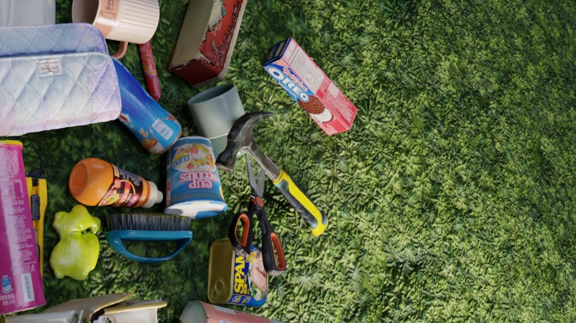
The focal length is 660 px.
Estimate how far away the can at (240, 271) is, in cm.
104.9
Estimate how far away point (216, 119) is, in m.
1.028
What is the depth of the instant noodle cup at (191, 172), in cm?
100.8
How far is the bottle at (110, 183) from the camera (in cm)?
94.5
